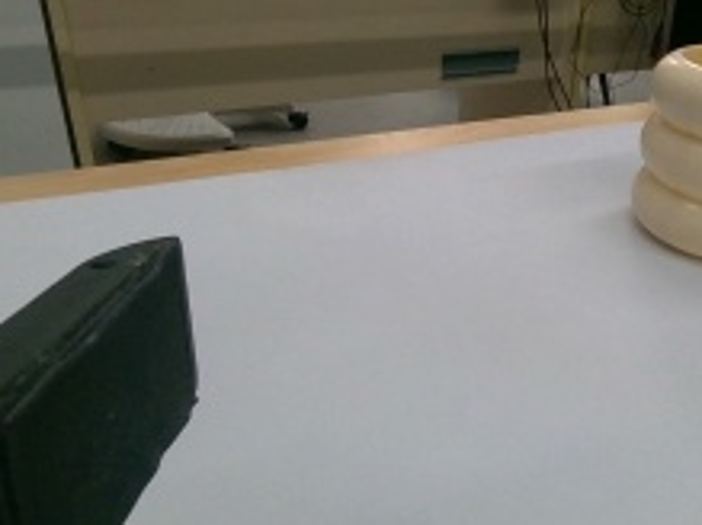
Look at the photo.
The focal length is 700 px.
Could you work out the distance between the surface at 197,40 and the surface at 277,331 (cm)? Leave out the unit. 124.6
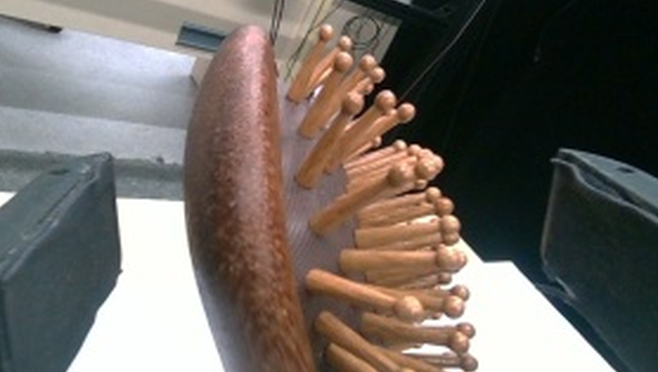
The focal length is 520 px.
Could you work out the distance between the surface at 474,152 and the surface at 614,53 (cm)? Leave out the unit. 42.3
